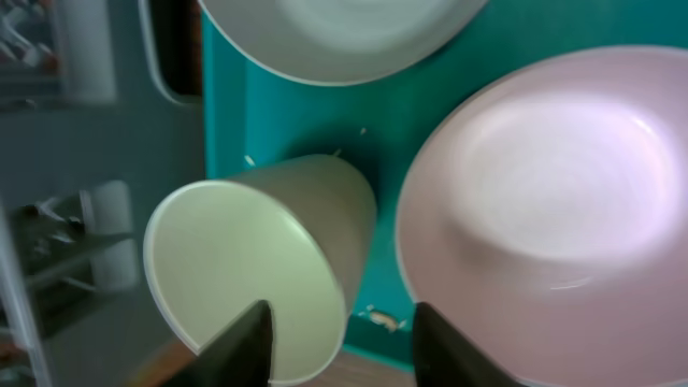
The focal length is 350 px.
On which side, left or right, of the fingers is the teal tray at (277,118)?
left
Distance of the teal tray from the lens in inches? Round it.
7 inches
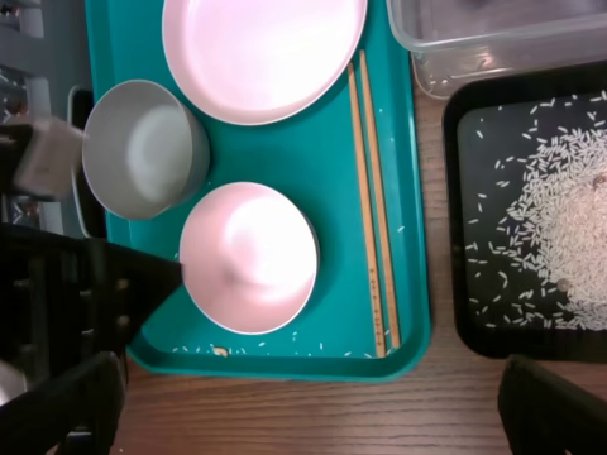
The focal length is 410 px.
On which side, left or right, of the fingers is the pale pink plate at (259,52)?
left
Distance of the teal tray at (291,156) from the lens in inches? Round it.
14 inches
